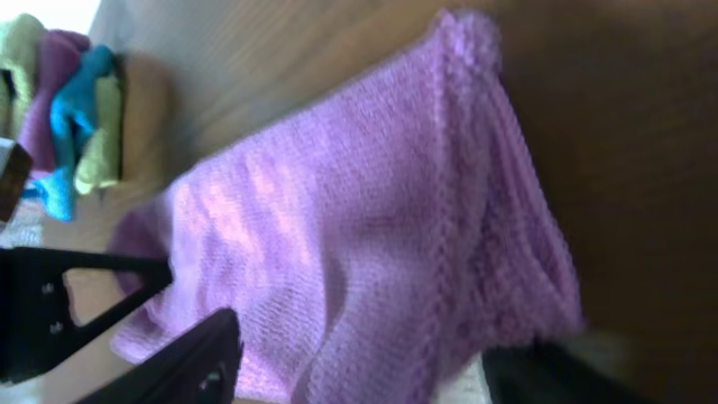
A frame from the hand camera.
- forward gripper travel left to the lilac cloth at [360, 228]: 3.5 centimeters.
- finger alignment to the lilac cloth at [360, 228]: 0.2 centimeters right, 1.2 centimeters up.
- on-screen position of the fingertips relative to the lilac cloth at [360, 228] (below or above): Below.
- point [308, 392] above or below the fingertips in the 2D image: Below.
